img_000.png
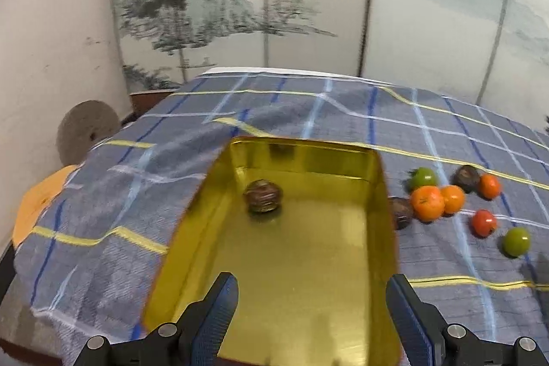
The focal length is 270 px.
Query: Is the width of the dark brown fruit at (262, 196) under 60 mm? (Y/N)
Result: Y.
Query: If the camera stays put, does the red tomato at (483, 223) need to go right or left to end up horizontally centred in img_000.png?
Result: Left.
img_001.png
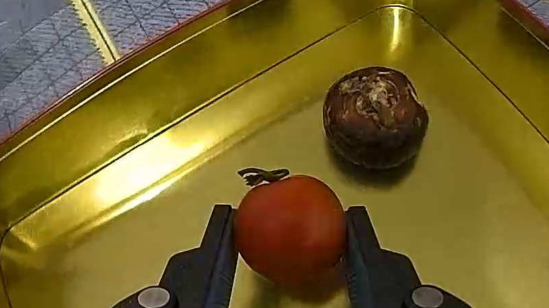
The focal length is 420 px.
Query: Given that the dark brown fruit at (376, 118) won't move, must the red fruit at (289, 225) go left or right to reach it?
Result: Right.
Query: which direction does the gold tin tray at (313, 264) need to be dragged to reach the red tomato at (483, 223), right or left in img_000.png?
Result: Right.
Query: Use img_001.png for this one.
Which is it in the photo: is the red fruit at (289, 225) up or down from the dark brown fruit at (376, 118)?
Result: Down.
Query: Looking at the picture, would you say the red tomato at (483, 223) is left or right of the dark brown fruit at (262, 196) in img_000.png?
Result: Right.
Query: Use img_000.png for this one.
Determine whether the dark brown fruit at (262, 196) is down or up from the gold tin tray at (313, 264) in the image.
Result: Up.
